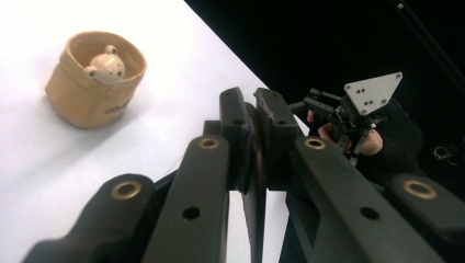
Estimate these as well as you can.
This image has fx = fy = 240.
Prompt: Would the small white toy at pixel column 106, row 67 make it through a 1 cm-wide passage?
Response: No.

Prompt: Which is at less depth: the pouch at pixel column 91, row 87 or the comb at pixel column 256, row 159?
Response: The comb.

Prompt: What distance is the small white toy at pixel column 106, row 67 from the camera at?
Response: 20.2 cm.

